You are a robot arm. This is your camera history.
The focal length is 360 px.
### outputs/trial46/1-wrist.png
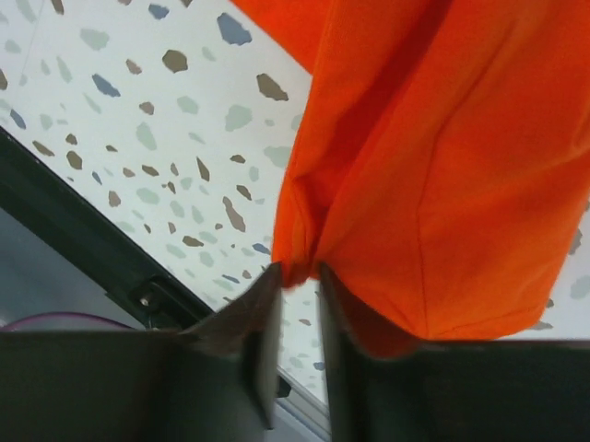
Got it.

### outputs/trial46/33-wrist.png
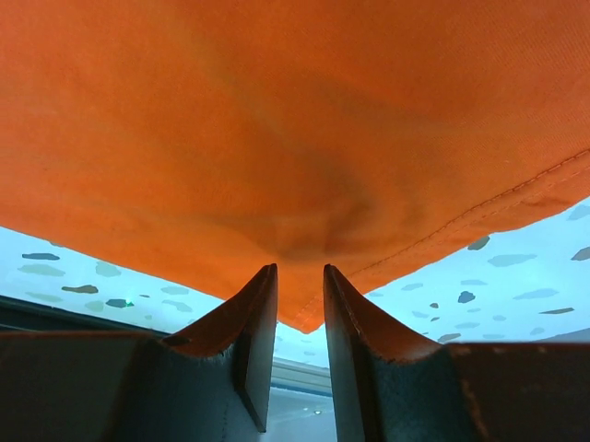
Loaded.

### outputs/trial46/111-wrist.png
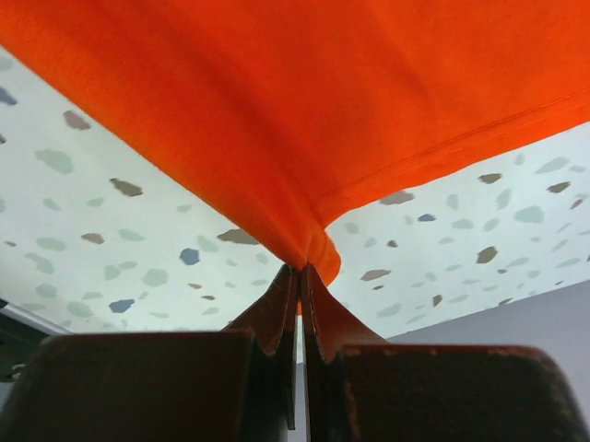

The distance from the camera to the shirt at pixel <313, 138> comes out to 166 millimeters.
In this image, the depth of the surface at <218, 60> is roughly 137 millimeters.
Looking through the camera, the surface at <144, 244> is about 208 millimeters away.
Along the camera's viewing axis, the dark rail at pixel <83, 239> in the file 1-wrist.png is 351 millimeters out.
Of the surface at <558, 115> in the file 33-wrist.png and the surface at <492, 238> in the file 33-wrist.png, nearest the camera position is the surface at <558, 115> in the file 33-wrist.png.
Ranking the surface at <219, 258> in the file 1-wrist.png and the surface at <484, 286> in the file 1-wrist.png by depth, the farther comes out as the surface at <219, 258> in the file 1-wrist.png.
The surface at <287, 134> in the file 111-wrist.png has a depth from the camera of 163 millimeters.
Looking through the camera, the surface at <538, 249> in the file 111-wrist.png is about 258 millimeters away.
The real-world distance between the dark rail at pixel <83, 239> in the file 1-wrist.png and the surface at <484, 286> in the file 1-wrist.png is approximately 350 millimeters.
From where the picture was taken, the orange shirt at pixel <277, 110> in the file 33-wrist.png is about 98 millimeters away.
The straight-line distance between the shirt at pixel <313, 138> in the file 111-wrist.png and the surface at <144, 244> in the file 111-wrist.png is 117 millimeters.
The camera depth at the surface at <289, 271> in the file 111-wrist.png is 132 millimeters.
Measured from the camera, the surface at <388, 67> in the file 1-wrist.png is 133 millimeters away.
